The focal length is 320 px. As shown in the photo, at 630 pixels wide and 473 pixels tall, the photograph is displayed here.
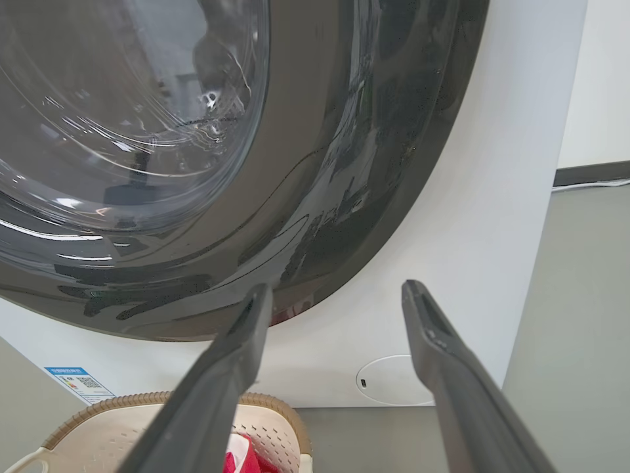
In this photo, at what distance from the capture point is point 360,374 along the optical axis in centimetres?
36.7

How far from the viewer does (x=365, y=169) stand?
0.593 feet

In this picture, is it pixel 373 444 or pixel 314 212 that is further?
pixel 373 444

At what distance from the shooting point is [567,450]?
348 mm

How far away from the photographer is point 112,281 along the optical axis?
10.87 inches

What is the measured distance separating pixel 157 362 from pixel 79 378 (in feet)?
0.526

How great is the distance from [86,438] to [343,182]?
0.426m

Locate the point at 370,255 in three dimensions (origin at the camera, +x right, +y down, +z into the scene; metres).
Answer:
(0.039, 0.014, 0.220)

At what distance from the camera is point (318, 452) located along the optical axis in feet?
1.322

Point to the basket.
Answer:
(109, 427)

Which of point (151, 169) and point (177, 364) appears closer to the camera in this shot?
point (151, 169)

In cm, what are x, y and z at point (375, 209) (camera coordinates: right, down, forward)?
(3.7, -1.6, 19.4)

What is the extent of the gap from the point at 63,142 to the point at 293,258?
8.67 inches

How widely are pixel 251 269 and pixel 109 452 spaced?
1.105ft

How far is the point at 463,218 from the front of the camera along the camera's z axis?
222mm

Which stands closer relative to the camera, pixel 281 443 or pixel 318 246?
pixel 318 246

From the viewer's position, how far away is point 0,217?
0.871 ft

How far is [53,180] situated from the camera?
0.898ft
